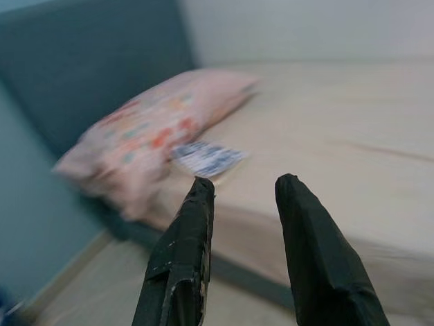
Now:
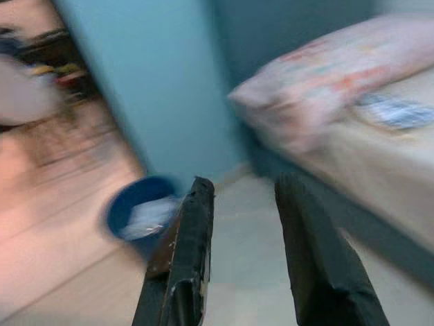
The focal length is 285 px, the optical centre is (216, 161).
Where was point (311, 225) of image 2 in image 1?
on the gripper
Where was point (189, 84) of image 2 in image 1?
out of view
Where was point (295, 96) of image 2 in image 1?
[111, 165]
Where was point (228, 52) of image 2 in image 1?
[40, 125]
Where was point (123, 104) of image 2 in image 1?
out of view
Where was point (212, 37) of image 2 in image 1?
[14, 113]
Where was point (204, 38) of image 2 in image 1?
[2, 116]
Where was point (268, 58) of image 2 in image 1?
[92, 122]
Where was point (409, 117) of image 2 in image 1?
[214, 168]
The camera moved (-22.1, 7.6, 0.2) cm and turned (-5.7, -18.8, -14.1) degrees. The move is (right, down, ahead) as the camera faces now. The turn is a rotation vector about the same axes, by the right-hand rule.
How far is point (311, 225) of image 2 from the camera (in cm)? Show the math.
In image 1: it moves with the camera, so can't triangulate
Estimated depth ≈ 7.3 cm
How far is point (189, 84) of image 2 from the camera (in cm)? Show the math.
In image 1: out of view, so can't triangulate
Estimated depth ≈ 93.3 cm
